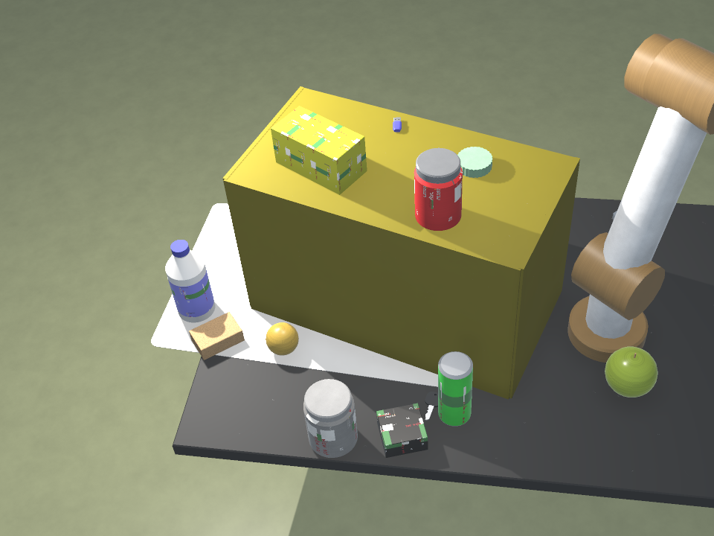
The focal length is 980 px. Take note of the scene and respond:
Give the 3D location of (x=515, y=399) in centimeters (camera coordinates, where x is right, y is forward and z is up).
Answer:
(26.0, 160.1, -21.5)

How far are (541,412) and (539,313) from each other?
0.524 ft

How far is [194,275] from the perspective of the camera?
1.68 m

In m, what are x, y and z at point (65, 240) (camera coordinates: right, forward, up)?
(-0.865, 2.904, 0.081)

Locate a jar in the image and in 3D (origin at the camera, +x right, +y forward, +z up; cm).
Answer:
[438, 189], at (11.4, 136.9, 11.0)

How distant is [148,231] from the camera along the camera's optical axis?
9.542 ft

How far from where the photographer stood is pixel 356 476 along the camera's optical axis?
2299 millimetres

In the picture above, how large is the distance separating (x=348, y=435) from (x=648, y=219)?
22.11 inches

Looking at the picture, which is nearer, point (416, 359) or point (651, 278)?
point (651, 278)

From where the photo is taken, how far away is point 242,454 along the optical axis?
5.148 feet

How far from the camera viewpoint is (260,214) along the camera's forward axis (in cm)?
156.0

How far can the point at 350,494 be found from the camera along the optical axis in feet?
7.44

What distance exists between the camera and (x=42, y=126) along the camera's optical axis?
129.50 inches

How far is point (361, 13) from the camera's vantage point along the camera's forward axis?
143.12 inches

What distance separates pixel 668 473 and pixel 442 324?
0.41 metres

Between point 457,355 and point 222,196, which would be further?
point 222,196

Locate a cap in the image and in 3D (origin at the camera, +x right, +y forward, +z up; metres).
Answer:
(475, 161), at (0.183, 1.511, 0.164)

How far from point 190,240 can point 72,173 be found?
52.9 centimetres

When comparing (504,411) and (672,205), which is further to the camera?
(504,411)
